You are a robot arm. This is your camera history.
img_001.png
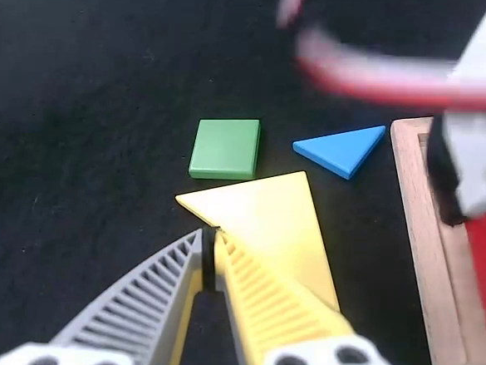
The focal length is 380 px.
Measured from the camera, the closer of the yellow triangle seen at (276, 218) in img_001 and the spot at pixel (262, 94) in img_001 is the yellow triangle seen at (276, 218) in img_001.
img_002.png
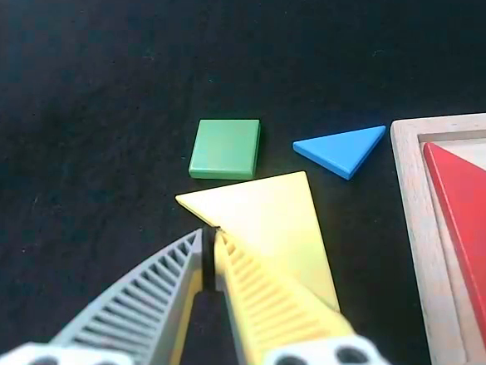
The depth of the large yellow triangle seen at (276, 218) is 176 mm.
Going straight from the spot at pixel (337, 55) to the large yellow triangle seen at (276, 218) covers 111 mm.
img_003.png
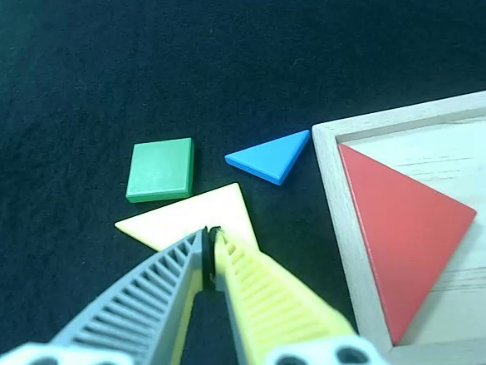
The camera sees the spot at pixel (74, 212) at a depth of 208 mm.
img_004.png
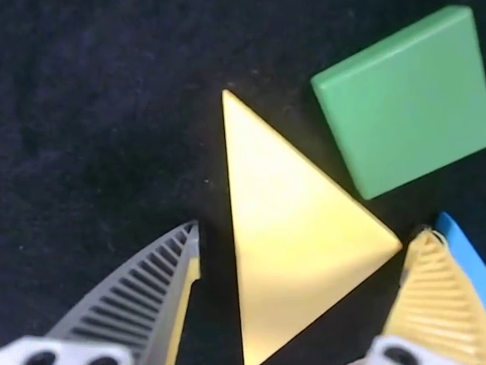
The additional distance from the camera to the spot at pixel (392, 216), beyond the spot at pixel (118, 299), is 23 mm.
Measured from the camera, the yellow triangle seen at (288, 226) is 107 mm away.
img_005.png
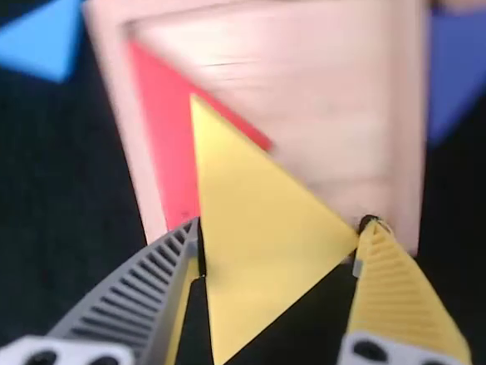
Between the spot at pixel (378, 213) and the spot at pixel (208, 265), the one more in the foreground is the spot at pixel (208, 265).
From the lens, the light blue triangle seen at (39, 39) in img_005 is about 133 mm away.
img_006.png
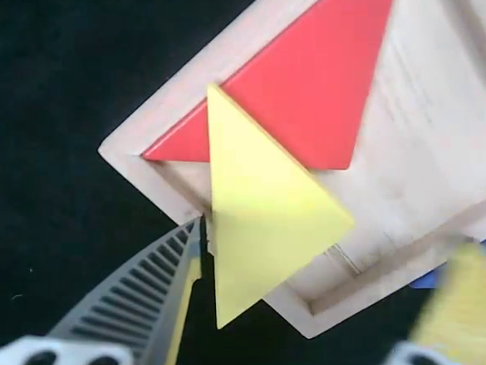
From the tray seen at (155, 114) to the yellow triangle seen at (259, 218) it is 48 mm.
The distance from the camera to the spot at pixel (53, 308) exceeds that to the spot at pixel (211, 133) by 37 mm.
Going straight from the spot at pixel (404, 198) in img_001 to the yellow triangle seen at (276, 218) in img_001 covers 58 mm.
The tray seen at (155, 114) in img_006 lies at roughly 120 mm from the camera.
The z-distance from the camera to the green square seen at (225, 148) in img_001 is 196 mm.
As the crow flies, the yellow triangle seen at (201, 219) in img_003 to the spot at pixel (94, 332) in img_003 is 104 mm.
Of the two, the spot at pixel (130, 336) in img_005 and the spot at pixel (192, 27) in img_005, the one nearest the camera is the spot at pixel (130, 336) in img_005.
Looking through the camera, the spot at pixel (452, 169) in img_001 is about 113 mm away.
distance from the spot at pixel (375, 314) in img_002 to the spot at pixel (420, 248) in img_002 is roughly 33 mm
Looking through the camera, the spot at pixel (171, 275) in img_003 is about 103 mm away.
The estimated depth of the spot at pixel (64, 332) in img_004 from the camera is 78 mm.
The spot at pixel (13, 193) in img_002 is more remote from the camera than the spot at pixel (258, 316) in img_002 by 128 mm.
